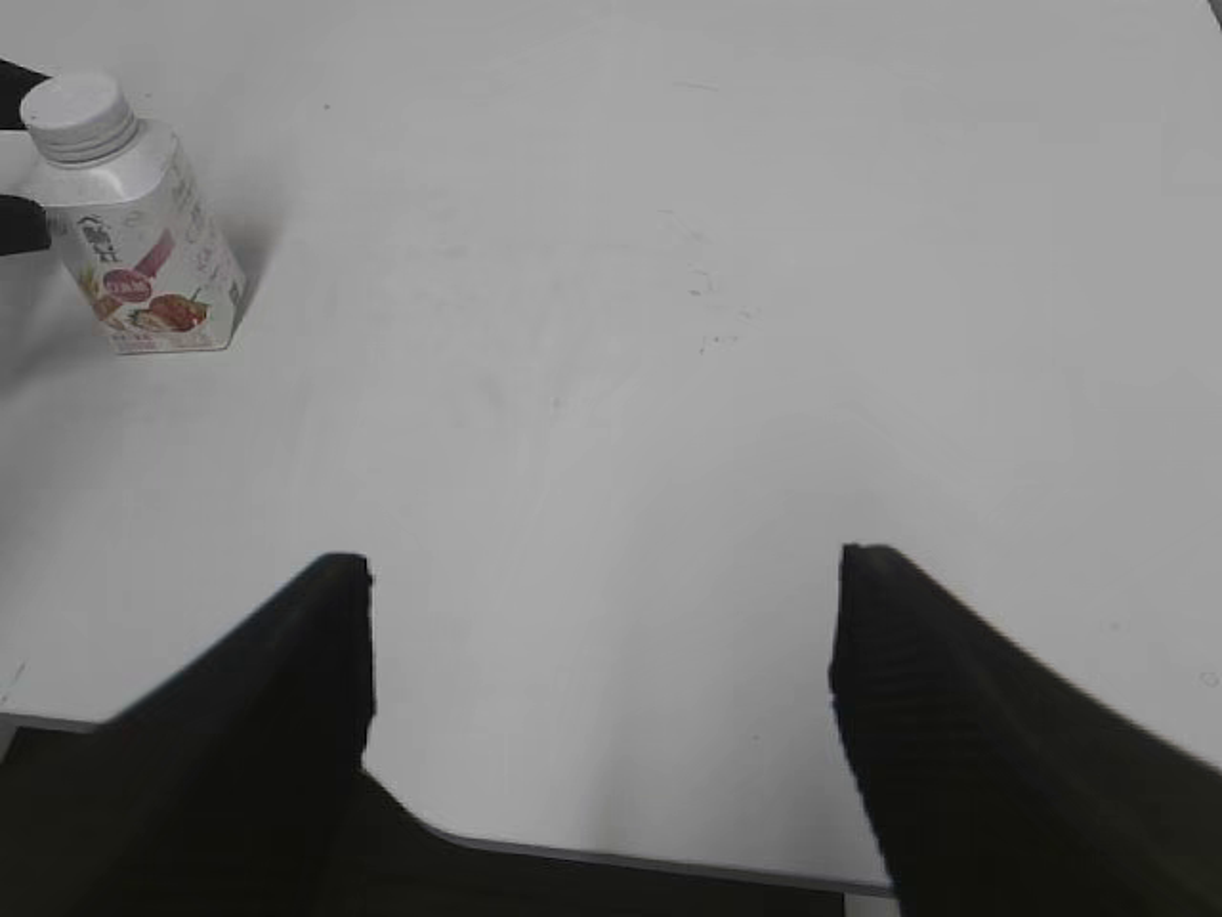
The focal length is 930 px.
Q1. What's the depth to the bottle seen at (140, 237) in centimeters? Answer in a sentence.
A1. The depth of the bottle seen at (140, 237) is 38.3 centimeters.

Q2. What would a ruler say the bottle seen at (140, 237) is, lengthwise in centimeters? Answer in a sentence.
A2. In the real world, the longest dimension of the bottle seen at (140, 237) is about 12.4 centimeters.

